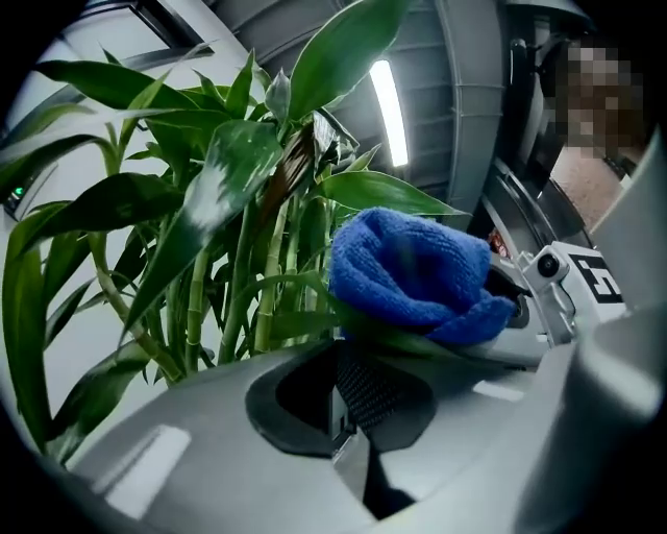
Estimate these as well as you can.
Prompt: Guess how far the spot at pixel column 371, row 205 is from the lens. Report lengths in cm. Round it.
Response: The camera is 21cm from the spot at pixel column 371, row 205.

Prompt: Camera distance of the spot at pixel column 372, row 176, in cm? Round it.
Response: 19cm.

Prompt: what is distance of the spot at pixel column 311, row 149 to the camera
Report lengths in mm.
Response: The depth is 143mm.

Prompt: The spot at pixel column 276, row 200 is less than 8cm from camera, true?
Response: nope

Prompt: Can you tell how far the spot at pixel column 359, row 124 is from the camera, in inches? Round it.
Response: It's about 58in away.

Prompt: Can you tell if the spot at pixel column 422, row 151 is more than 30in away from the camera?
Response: yep

